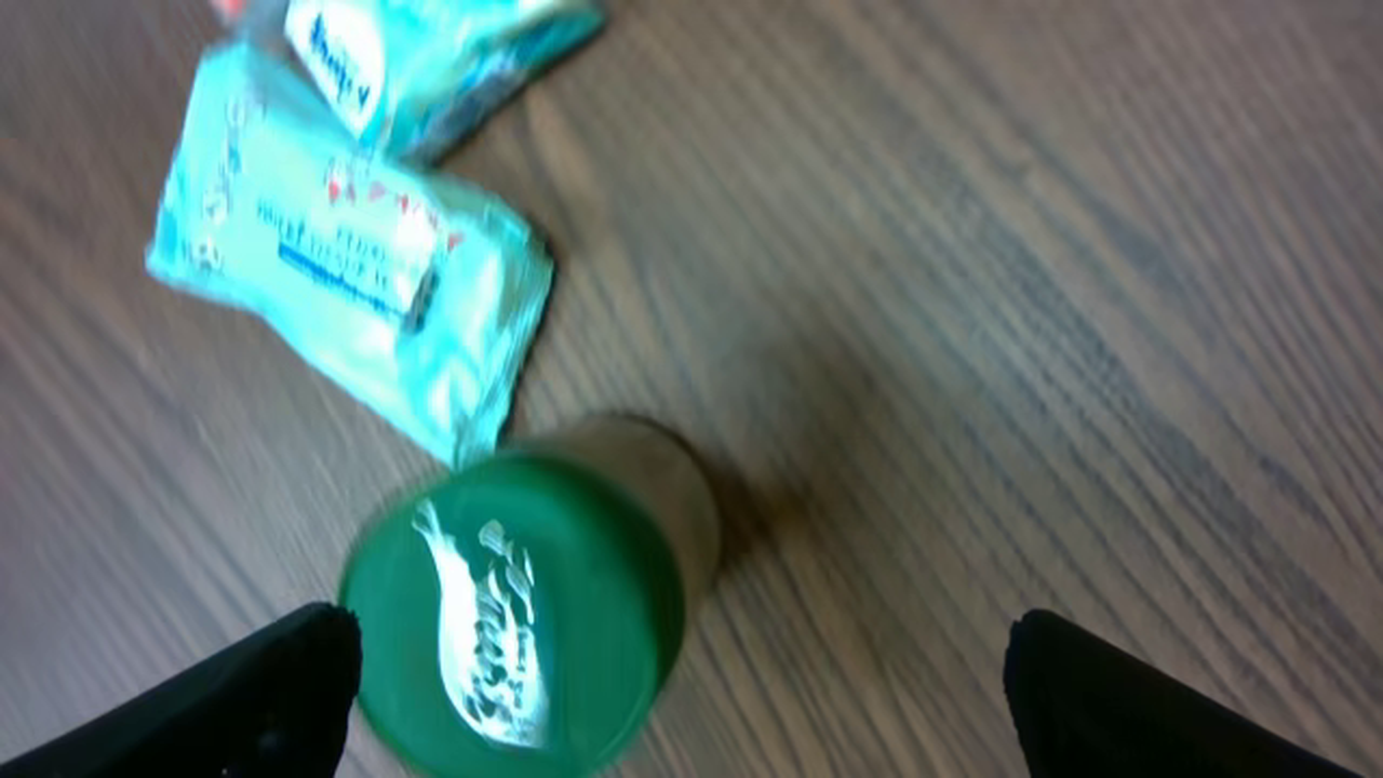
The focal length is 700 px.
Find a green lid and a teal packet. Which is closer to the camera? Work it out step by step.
Green lid: pixel (549, 550), depth: about 12.3 cm
Teal packet: pixel (381, 258), depth: about 19.1 cm
Comparison: 12.3 < 19.1
Closer to the camera: green lid
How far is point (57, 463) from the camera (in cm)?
25.1
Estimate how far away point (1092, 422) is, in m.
0.19
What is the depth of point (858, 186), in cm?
19.5
